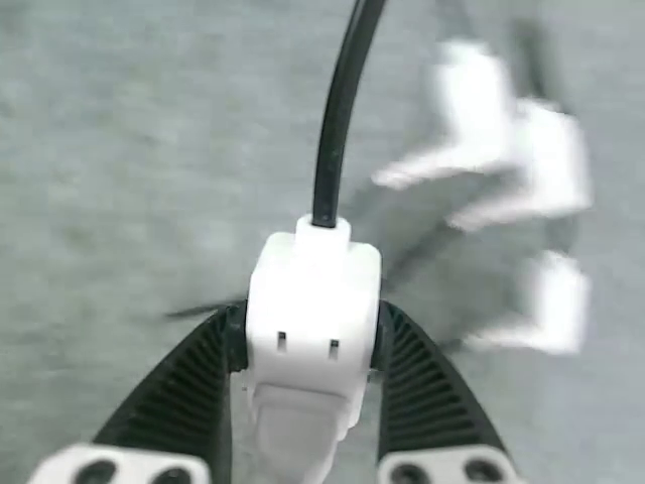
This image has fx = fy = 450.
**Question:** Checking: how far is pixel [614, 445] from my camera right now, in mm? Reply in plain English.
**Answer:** The camera sees pixel [614, 445] at a depth of 377 millimetres.

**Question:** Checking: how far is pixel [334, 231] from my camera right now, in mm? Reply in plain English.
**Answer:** The camera sees pixel [334, 231] at a depth of 116 millimetres.

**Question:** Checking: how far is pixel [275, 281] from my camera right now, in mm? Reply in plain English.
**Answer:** The camera sees pixel [275, 281] at a depth of 118 millimetres.

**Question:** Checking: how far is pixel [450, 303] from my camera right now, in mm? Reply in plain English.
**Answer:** The camera sees pixel [450, 303] at a depth of 277 millimetres.

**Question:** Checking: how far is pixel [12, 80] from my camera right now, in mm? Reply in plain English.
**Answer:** The camera sees pixel [12, 80] at a depth of 179 millimetres.

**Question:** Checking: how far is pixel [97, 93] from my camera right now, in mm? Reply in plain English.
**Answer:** The camera sees pixel [97, 93] at a depth of 189 millimetres.

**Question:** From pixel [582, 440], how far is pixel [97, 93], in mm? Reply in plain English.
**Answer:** The segment joining pixel [582, 440] and pixel [97, 93] has a length of 406 millimetres.

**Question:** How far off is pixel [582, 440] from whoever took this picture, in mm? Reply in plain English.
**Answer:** In camera coordinates, pixel [582, 440] has a depth of 361 millimetres.

